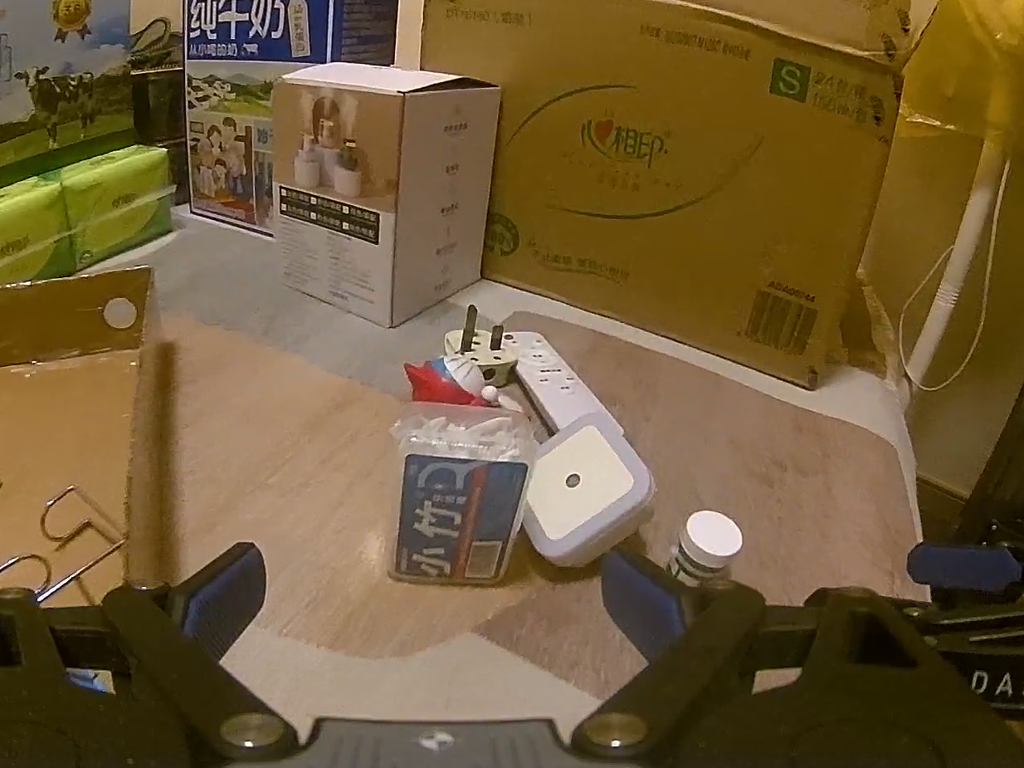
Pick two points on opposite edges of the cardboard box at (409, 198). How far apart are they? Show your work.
Physical span ≈ 17.5 cm
Endpoints: (277, 185), (487, 207)
Apparent span = √((487 - 277)² + (207 - 185)²) = 211 px
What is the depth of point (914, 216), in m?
0.714
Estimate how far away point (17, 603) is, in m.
0.078
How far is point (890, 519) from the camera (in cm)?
32.6
